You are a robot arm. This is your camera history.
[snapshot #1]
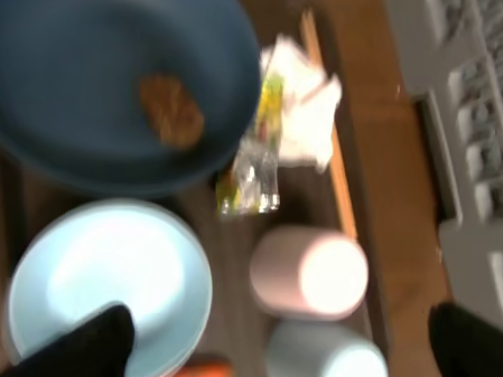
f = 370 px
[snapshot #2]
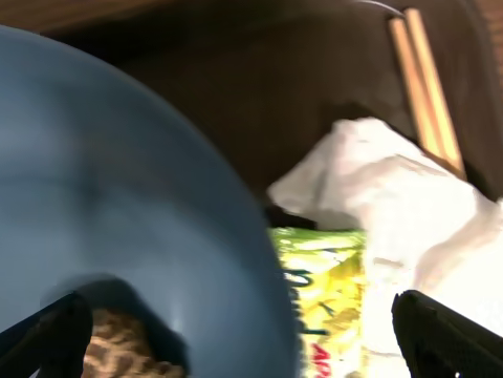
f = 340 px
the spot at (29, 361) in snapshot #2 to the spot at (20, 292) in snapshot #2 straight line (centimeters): 9
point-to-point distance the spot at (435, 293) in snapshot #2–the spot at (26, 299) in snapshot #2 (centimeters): 16
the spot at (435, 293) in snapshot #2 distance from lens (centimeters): 13
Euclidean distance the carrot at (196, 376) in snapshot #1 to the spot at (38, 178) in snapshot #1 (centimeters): 19
